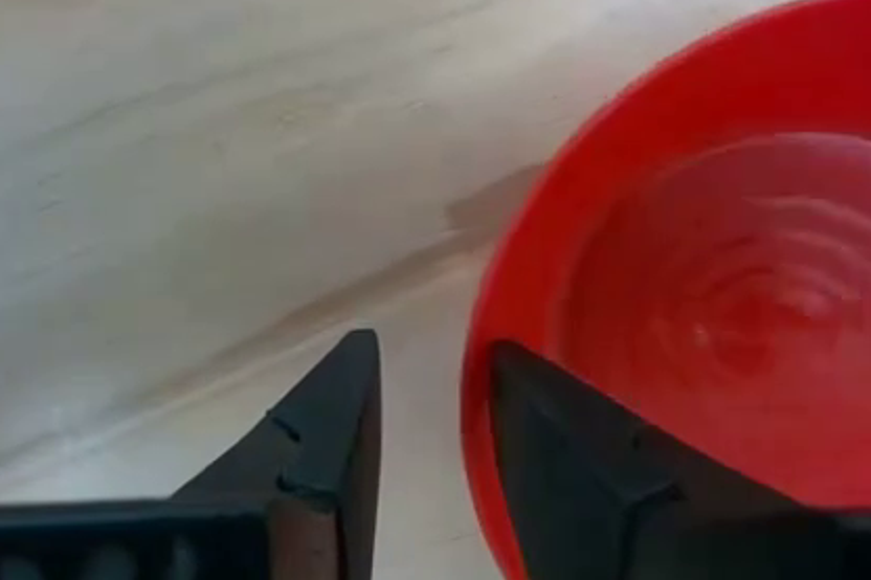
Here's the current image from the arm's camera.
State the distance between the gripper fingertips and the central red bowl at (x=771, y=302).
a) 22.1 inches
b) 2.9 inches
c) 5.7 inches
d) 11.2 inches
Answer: b)
